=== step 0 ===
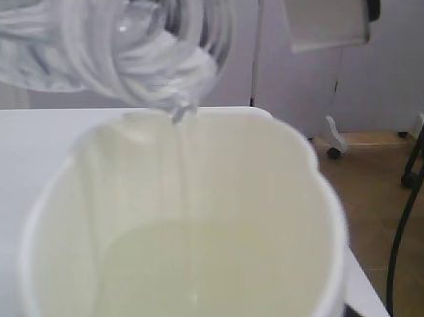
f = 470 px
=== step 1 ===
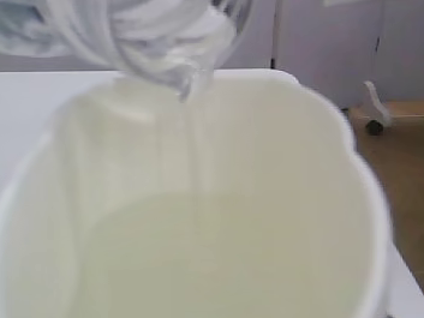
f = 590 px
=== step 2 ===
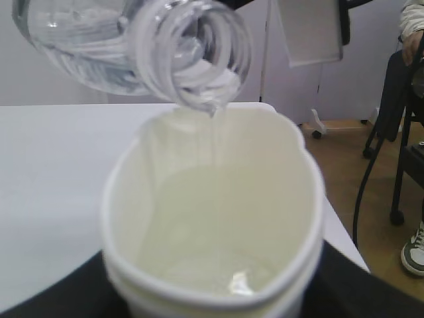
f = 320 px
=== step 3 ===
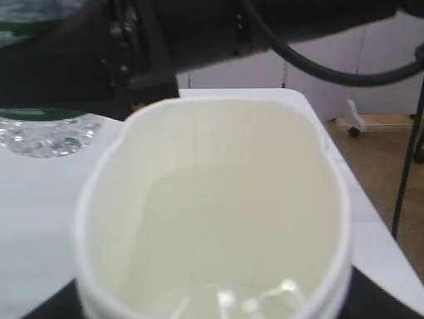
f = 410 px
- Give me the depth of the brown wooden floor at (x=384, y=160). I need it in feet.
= 5.9
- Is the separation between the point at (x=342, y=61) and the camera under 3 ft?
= nope
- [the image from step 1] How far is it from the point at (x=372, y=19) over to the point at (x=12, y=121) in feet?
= 5.3
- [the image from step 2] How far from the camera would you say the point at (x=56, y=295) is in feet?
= 0.2
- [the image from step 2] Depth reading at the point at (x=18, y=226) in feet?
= 0.9
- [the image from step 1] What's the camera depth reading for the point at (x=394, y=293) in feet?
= 1.0
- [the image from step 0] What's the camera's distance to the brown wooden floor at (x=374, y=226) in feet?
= 5.3
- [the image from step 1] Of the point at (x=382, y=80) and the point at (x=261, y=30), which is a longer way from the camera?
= point at (x=382, y=80)
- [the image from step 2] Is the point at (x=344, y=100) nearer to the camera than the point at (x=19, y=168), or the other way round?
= point at (x=19, y=168)
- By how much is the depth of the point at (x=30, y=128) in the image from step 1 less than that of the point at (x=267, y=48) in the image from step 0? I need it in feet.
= 4.3
